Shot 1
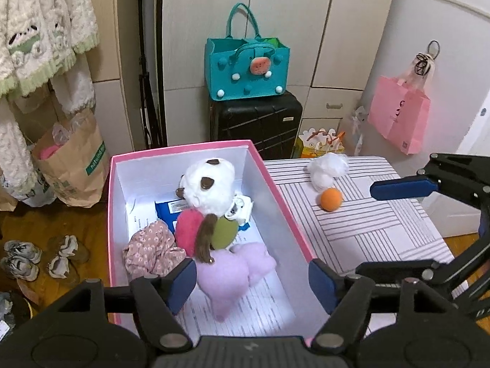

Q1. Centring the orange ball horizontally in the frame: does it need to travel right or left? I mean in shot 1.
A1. Left

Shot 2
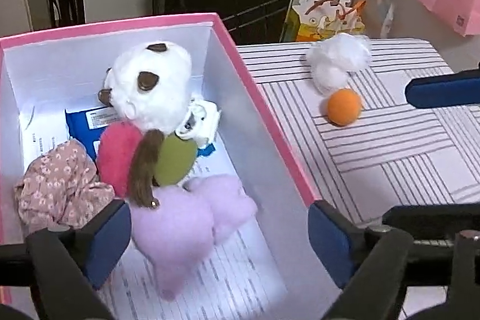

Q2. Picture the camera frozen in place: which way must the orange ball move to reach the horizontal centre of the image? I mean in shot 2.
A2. Left

